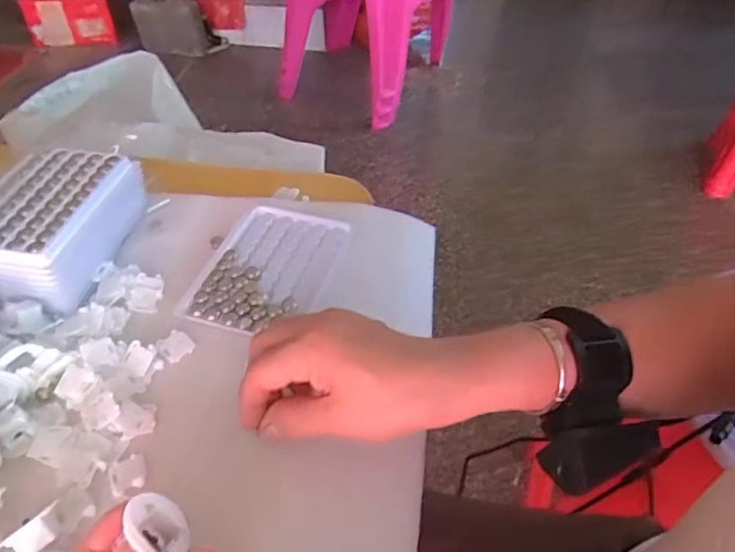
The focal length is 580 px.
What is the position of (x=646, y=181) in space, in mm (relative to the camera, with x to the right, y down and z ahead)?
(809, -274, 1702)

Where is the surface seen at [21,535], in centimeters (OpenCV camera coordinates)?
(-17.0, 12.8, 28.0)

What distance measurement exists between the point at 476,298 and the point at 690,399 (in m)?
1.039

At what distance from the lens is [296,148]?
667 mm

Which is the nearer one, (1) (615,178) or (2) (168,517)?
(2) (168,517)

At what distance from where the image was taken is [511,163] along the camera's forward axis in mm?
1852

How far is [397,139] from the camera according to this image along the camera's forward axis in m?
1.899

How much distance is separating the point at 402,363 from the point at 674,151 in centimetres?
177.0

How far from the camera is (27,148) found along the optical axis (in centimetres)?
64.8

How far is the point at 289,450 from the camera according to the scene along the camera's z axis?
1.042ft

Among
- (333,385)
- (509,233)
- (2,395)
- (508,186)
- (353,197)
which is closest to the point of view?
(333,385)

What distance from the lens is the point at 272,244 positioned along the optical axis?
0.455 meters

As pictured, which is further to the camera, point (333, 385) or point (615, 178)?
point (615, 178)

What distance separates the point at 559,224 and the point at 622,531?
1.266 metres

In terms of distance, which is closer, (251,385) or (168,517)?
(168,517)

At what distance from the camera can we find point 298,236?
46.0 cm

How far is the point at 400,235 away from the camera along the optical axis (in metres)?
0.475

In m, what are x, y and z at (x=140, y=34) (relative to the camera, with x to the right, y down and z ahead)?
(-0.974, -1.038, 2.455)

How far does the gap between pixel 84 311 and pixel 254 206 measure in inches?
6.31

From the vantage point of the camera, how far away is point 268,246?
0.454 meters

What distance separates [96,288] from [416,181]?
1.396 m

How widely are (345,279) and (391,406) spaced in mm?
159

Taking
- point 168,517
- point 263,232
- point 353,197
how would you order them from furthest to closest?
point 353,197
point 263,232
point 168,517
